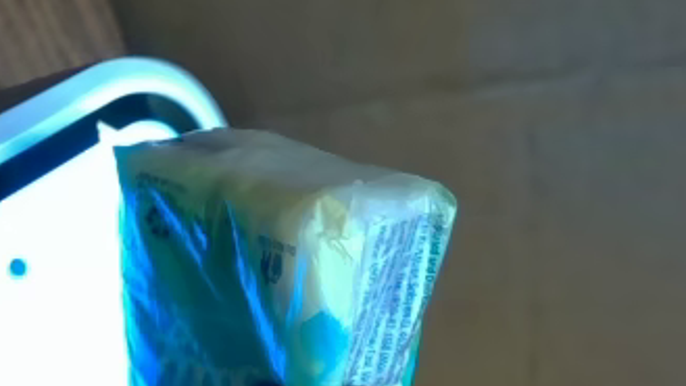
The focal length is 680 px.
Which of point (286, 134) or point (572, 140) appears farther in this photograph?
point (286, 134)

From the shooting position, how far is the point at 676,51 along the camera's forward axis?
6.83 inches

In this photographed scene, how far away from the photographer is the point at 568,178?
200mm

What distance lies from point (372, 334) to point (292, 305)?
0.015 metres

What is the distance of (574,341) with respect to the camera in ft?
0.716

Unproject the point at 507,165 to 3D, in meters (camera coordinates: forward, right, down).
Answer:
(0.207, 0.050, -0.008)

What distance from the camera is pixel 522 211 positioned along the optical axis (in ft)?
0.690

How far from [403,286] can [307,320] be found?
20 millimetres

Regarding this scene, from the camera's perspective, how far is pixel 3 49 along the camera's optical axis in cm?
21.0

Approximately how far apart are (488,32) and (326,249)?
0.131 metres

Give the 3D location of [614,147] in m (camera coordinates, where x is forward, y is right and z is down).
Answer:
(0.190, 0.076, -0.013)

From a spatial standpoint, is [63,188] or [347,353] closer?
[347,353]

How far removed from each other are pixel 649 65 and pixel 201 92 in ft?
0.382

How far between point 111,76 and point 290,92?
0.327 ft

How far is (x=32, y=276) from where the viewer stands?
0.444 feet

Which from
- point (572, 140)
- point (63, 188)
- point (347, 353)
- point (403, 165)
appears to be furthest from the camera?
point (403, 165)

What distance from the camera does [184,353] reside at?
0.106 metres

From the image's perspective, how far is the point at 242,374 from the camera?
10.0cm

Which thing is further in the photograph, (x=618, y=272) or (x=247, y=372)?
(x=618, y=272)

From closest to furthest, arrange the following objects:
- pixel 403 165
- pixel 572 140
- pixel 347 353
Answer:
1. pixel 347 353
2. pixel 572 140
3. pixel 403 165

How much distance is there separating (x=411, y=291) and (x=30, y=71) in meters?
0.171

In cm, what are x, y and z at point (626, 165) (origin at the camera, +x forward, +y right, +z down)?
(19.0, 7.9, -0.8)

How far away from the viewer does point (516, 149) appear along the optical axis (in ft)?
0.670
